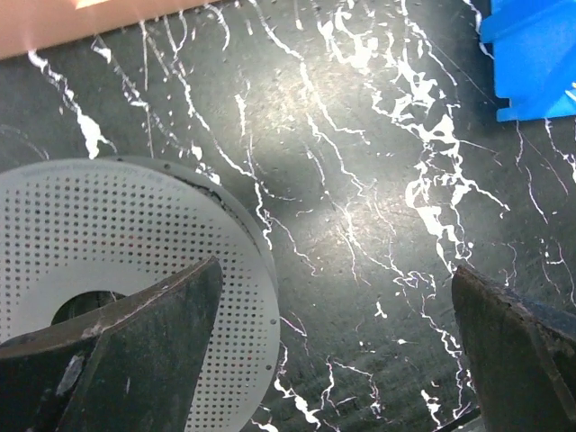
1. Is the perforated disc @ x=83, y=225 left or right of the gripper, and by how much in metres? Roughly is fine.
left: 0.13 m
